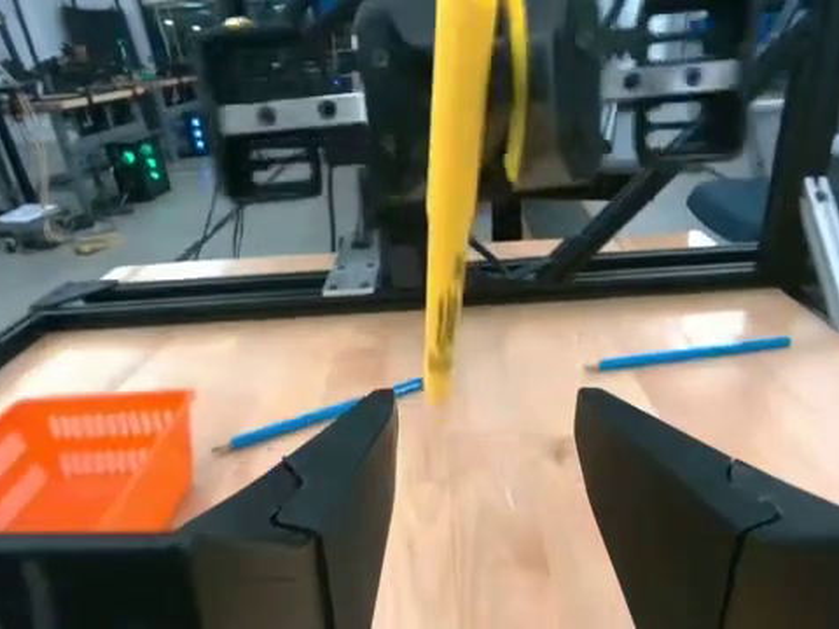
- With the least rotation, the arm should get the blue pen at column 666, row 357 off the edge of the image. Should the camera yaw left or right?
[a] right [b] left
- [b]
- If the gripper's shell got scuffed by the blue pen at column 666, row 357, which side, right or left in the camera's view, would the scuff least likely be on?
[a] right [b] left
- [b]
- If the left and right halves of the photo were swapped, would the part of the orange tray at column 76, row 465 end up in the left half?
[a] no [b] yes
- [a]
